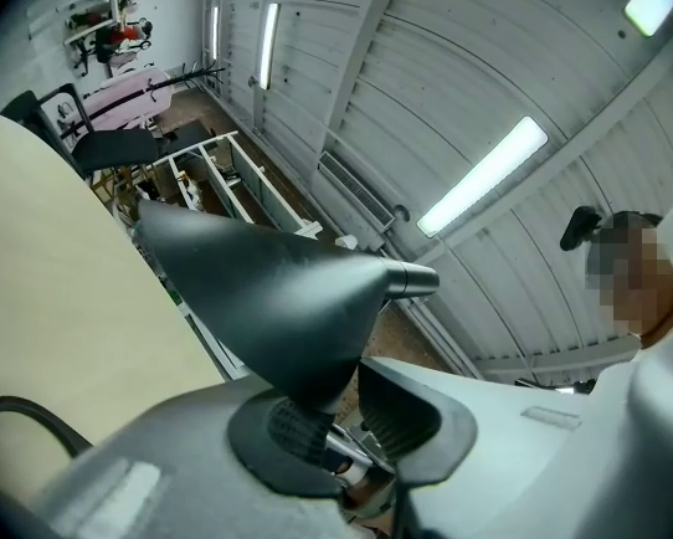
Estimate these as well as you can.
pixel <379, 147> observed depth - 71 in
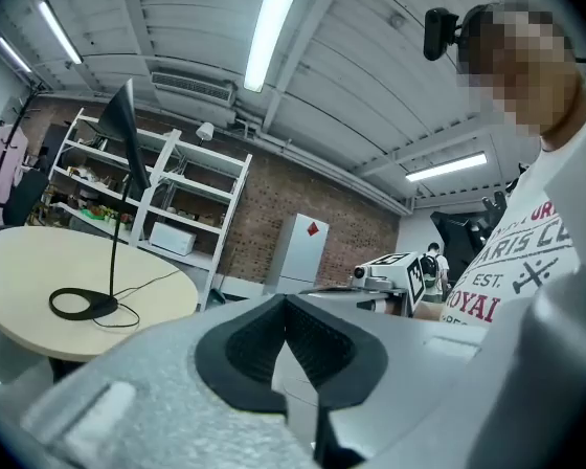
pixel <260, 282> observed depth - 97 in
